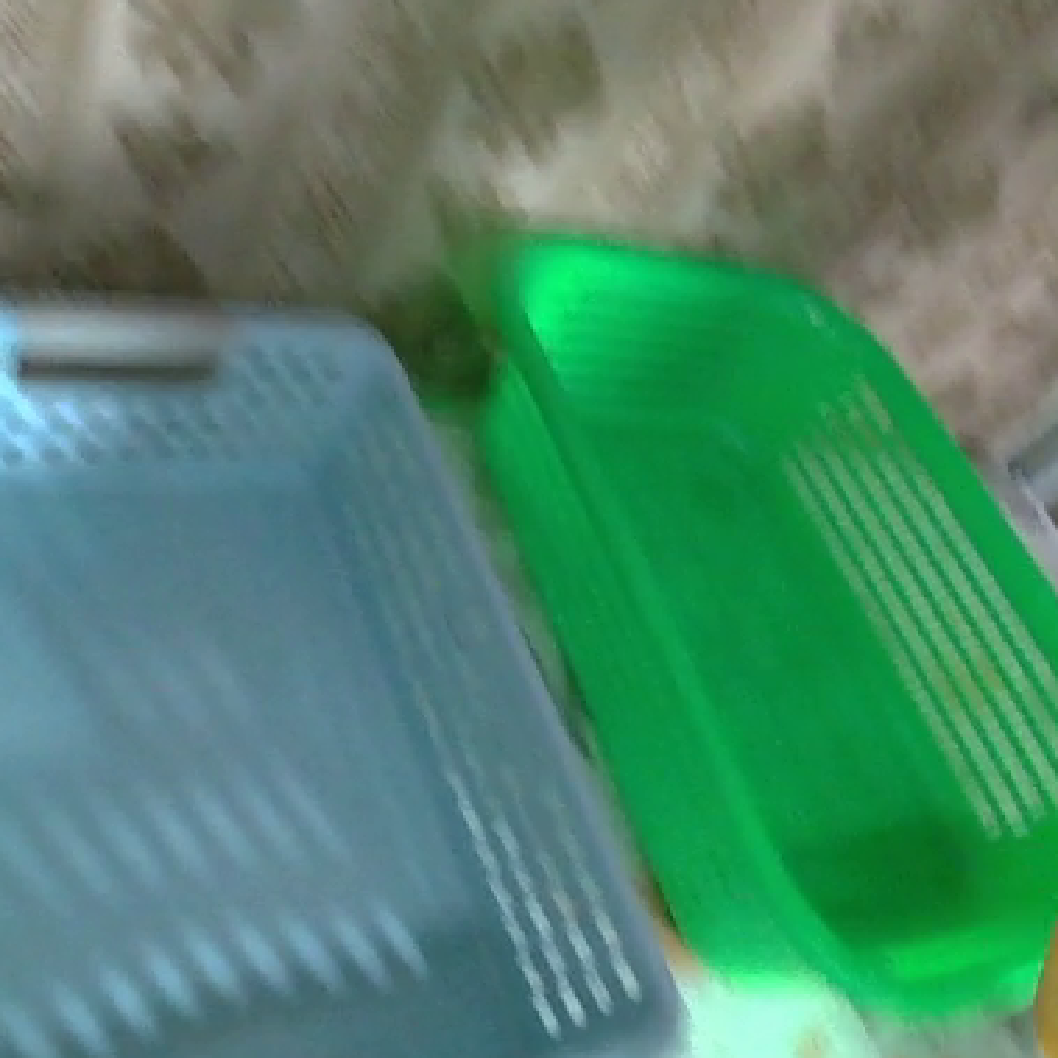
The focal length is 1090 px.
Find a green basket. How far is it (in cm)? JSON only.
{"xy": [883, 763], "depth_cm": 55.2}
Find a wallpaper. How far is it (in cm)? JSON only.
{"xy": [995, 121], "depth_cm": 55.7}
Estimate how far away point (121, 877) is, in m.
0.356
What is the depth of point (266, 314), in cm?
52.3
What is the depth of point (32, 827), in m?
0.353
